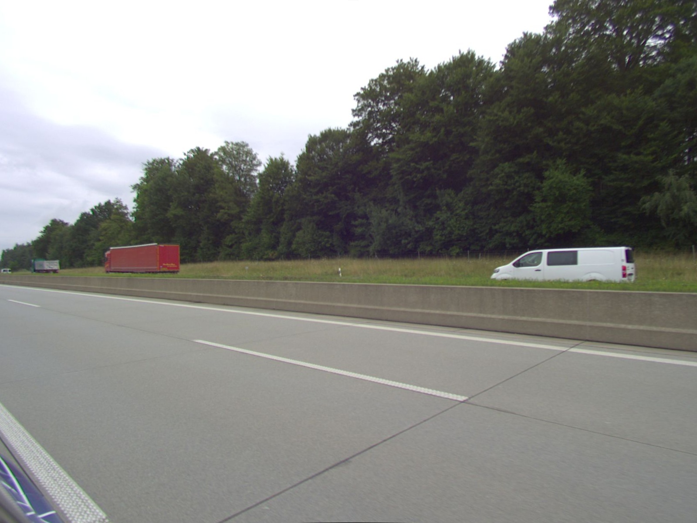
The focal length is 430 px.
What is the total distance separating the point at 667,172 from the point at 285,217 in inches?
1983

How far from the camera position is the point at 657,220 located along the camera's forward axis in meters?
34.6

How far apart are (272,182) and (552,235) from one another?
47.0m

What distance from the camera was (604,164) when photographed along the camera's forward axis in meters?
36.9

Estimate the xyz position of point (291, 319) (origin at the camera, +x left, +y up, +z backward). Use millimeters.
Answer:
(1603, -1581, -12331)

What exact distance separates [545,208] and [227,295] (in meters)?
29.8

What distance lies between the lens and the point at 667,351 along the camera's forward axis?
7.14m

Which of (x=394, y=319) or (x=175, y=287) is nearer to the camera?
(x=394, y=319)

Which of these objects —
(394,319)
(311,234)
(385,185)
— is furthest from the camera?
(311,234)

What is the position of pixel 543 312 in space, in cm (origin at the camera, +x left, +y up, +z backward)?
(-404, -102, -897)

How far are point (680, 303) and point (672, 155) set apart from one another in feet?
101

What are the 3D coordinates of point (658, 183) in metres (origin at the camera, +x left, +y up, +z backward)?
(-23.73, 5.76, -32.81)

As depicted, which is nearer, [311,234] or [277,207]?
[311,234]

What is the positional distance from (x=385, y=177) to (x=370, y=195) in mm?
3215

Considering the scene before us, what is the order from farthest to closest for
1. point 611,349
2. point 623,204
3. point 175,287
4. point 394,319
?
point 623,204, point 175,287, point 394,319, point 611,349

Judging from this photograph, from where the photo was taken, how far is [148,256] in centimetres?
5082

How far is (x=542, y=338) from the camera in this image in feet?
27.8

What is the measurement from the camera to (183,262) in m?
49.3

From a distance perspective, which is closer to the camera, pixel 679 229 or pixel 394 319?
pixel 394 319

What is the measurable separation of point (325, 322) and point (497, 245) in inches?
1360

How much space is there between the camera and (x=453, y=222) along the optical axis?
148 ft

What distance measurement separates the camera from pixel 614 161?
35502mm

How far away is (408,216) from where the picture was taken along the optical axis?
51057 millimetres
